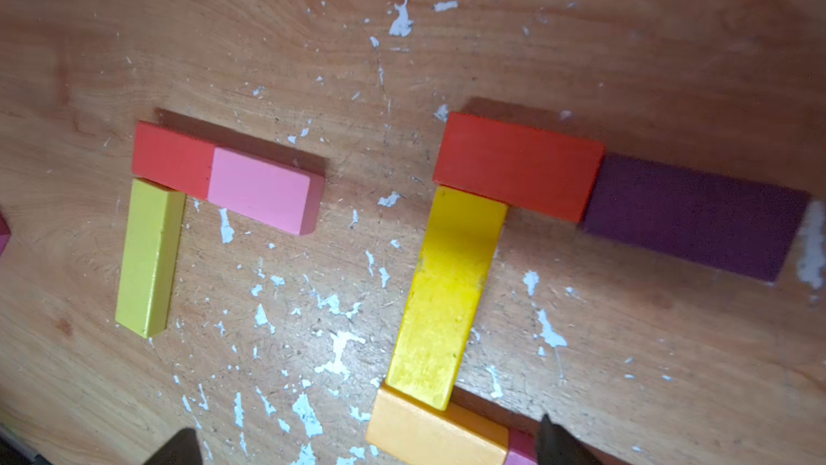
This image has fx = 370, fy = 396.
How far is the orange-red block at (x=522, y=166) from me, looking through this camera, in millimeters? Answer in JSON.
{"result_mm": 146}
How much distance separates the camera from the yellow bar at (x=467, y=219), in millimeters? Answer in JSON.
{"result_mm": 155}
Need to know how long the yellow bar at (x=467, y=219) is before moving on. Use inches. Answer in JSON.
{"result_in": 3.5}
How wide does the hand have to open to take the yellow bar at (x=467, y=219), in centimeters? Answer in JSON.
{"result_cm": 2.9}
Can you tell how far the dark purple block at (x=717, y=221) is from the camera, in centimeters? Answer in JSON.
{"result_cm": 12.6}
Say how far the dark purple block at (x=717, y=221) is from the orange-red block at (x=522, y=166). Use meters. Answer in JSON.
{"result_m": 0.065}
